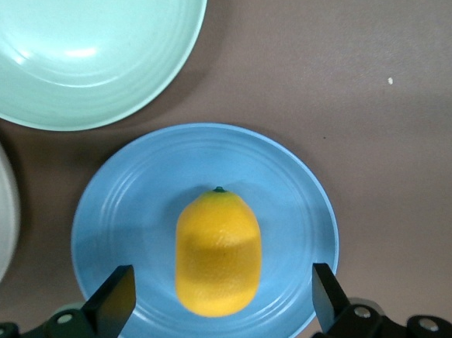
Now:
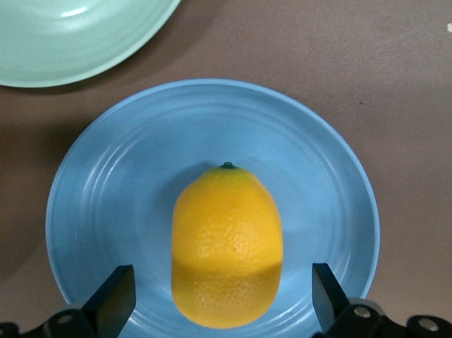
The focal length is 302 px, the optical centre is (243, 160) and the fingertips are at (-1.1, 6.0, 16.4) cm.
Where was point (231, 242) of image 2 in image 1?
[221, 249]
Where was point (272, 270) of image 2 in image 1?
[254, 270]
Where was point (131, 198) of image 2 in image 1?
[141, 213]
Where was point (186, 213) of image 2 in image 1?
[187, 227]
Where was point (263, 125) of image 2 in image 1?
[247, 155]
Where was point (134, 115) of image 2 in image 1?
[144, 149]
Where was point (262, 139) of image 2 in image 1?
[246, 166]
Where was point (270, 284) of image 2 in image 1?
[252, 280]
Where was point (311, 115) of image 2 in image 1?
[284, 151]
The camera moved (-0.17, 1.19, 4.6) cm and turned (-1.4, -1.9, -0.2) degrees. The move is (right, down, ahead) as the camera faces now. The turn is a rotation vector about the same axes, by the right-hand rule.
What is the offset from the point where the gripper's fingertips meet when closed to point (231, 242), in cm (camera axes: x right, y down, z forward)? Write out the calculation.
Same point in image 1: (221, 249)
Lens distortion: small
Corrected for the turn = (221, 249) rotated by (1.4, 1.9, 0.2) degrees = (231, 241)
Disparity in y = 241 - 242 = -1 px, too small to triangulate
Depth ≈ 13.7 cm
Right of the camera = (x - centre x) · depth / focal length = (231 - 243) · 13.7 / 302 = -0.5 cm
Down from the camera = (y - centre y) · depth / focal length = (242 - 160) · 13.7 / 302 = 3.7 cm
From the fingertips = (right, down, depth) - fingertips = (-0.5, 3.7, 13.7) - (-1.1, 6.0, 16.4) = (0.6, -2.3, -2.7) cm
Between the fingers? no
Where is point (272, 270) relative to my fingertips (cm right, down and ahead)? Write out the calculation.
Same point in image 1: (254, 270)
Lens distortion: small
Corrected for the turn = (254, 270) rotated by (1.4, 1.9, 0.2) degrees = (264, 262)
Disparity in x = 264 - 272 = -8 px, too small to triangulate
Depth ≈ 14.5 cm
Right of the camera = (x - centre x) · depth / focal length = (272 - 243) · 14.5 / 302 = 1.4 cm
Down from the camera = (y - centre y) · depth / focal length = (270 - 160) · 14.5 / 302 = 5.3 cm
From the fingertips = (right, down, depth) - fingertips = (1.4, 5.3, 14.5) - (-1.1, 6.0, 16.4) = (2.5, -0.7, -1.9) cm
Between the fingers? maybe
